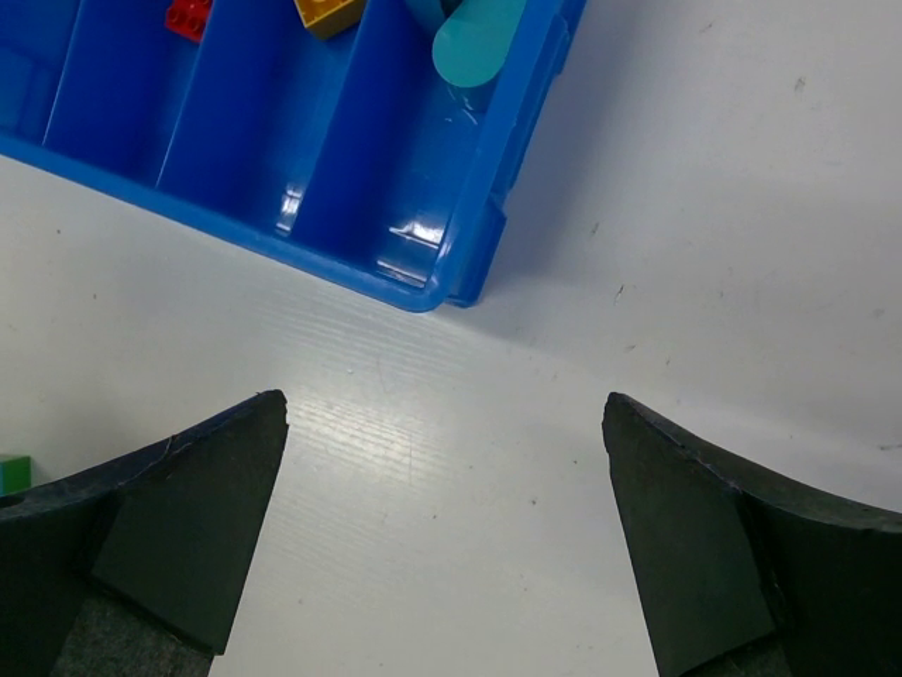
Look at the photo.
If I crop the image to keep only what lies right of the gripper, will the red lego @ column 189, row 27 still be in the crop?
no
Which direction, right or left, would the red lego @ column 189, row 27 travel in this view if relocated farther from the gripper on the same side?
left
